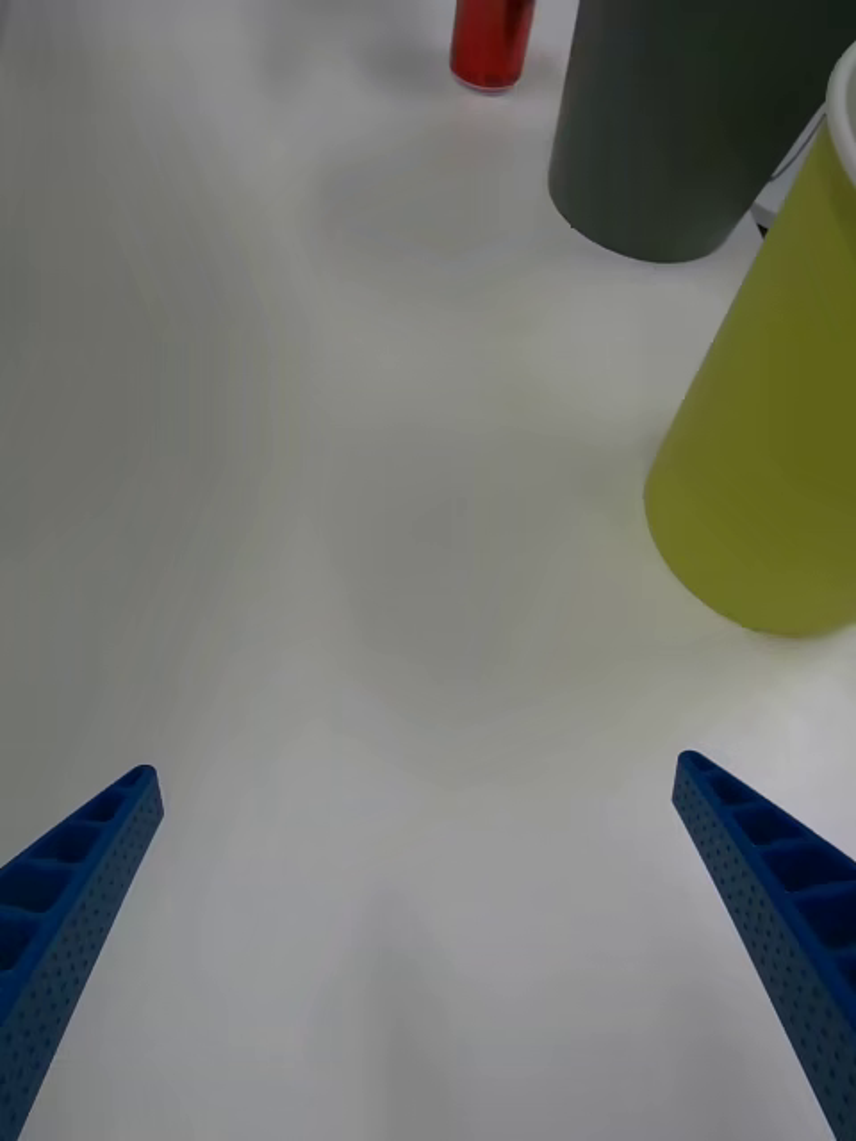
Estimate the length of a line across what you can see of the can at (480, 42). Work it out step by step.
Physical span ~ 6.7 cm
Opposite edges: (451, 38), (527, 49)
Span in the image = sqrt((527 - 451)**2 + (49 - 38)**2) = 77 px
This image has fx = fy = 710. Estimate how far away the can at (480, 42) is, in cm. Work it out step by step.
Distance = focal length * physical span / span in the image = 710 * 6.7 / 77 = 61.8 cm
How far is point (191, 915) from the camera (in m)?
0.295
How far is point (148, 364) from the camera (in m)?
0.429
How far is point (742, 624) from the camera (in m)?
0.420
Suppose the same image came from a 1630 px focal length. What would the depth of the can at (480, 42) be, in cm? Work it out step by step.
Distance = focal length * physical span / span in the image = 1630 * 6.7 / 77 = 141.8 cm
